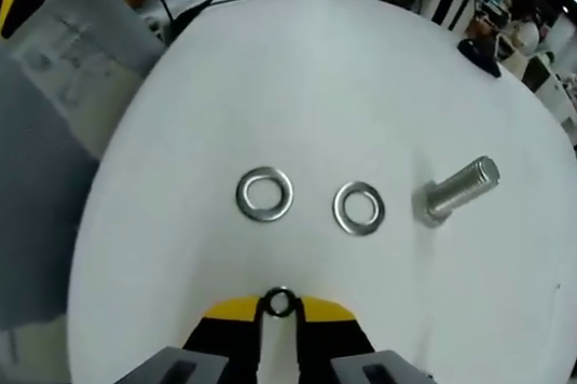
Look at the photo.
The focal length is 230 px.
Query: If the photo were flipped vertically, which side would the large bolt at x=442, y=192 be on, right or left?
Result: right
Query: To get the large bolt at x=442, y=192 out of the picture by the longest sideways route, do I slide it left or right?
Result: left
